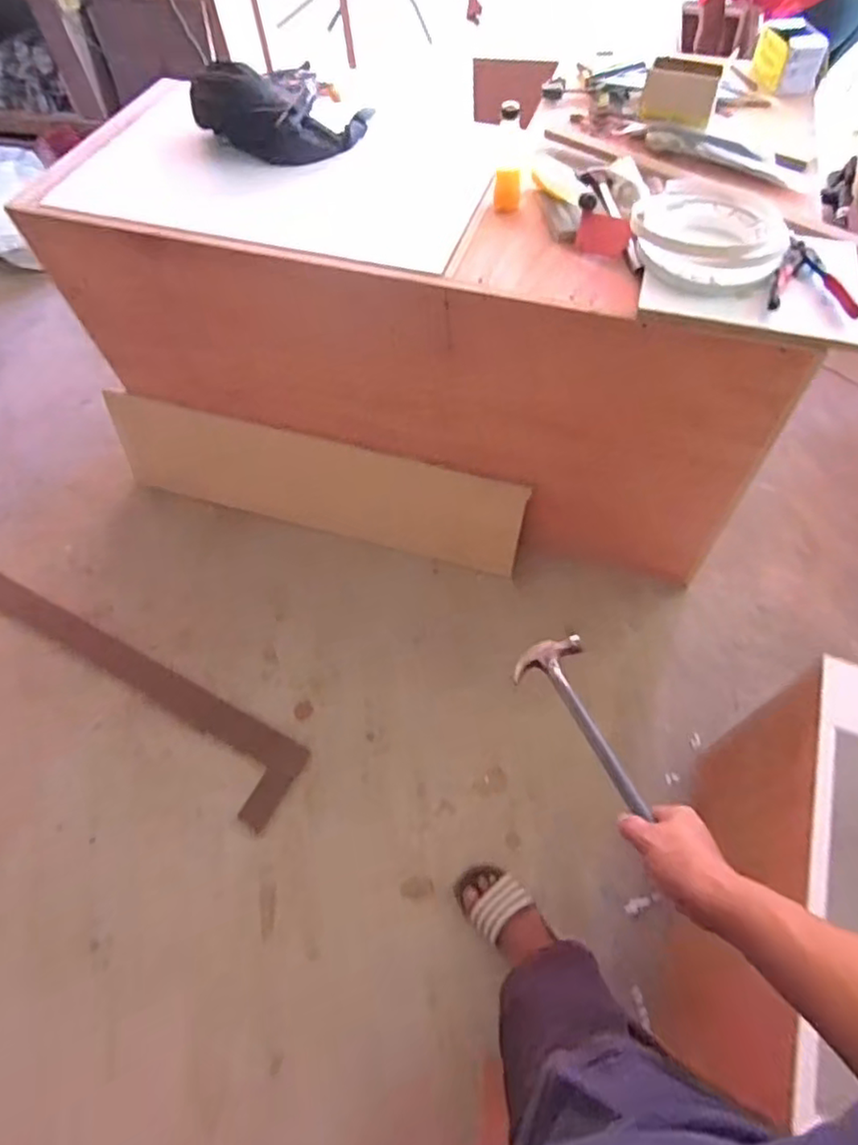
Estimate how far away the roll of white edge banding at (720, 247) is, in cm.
104.6
